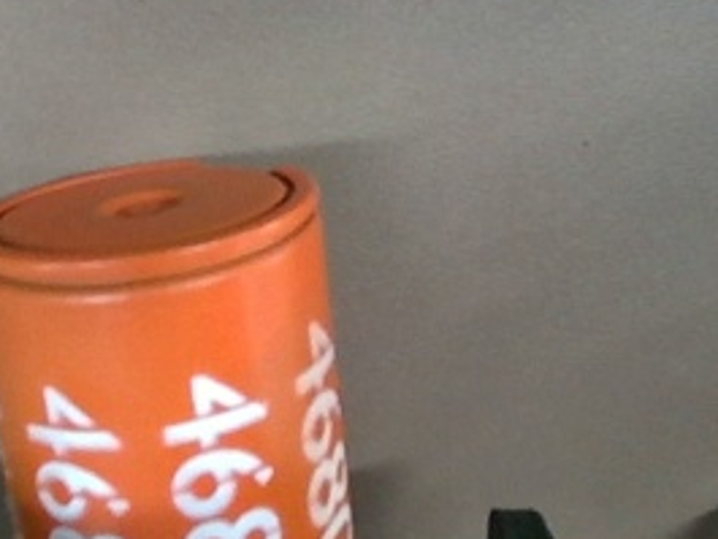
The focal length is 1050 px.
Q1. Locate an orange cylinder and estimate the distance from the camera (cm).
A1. (169, 475), 12.3 cm

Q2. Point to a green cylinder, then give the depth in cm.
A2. Not visible

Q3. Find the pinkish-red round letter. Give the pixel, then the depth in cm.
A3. Not visible

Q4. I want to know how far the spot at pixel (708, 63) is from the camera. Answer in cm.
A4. 17.1 cm

